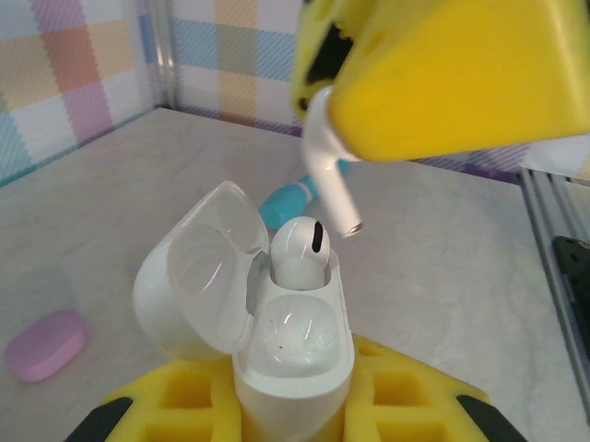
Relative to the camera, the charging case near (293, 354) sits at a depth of 60 mm.
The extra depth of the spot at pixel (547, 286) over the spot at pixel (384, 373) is 343 mm.
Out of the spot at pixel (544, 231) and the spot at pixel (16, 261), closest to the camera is the spot at pixel (16, 261).
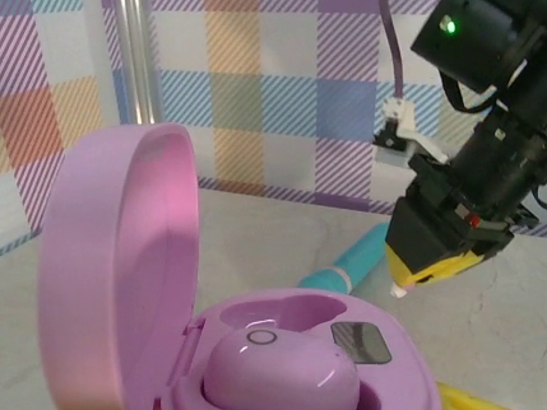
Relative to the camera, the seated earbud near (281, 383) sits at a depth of 61 mm.
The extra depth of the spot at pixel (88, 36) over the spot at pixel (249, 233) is 104 mm.
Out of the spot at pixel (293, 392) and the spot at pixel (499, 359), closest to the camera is the spot at pixel (293, 392).
